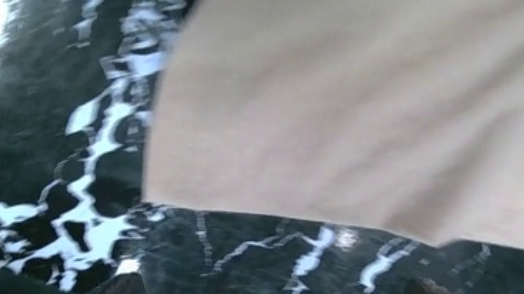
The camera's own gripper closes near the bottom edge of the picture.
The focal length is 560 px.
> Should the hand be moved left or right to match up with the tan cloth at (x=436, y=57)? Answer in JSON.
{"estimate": "right"}
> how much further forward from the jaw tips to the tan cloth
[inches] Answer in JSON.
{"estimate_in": 3.9}
